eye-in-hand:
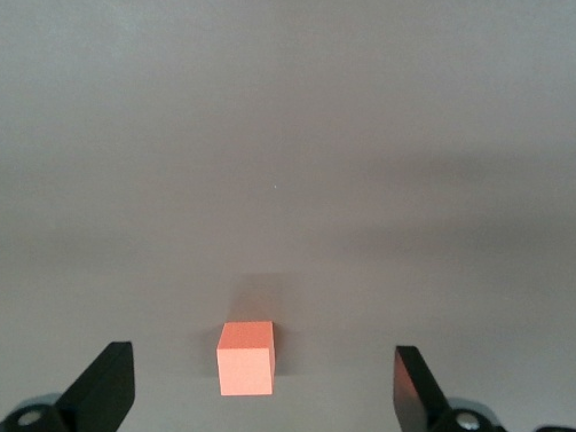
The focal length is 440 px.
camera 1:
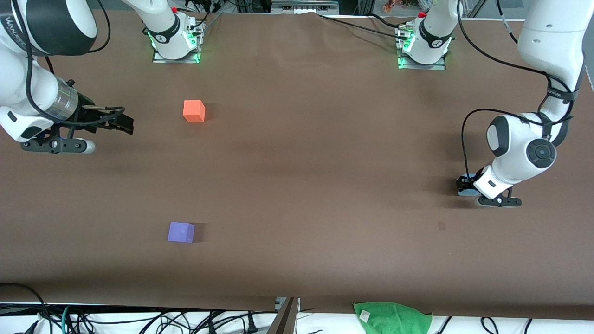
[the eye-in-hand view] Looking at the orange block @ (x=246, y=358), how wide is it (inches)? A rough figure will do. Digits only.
3
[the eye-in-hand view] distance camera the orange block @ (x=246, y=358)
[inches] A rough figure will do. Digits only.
20
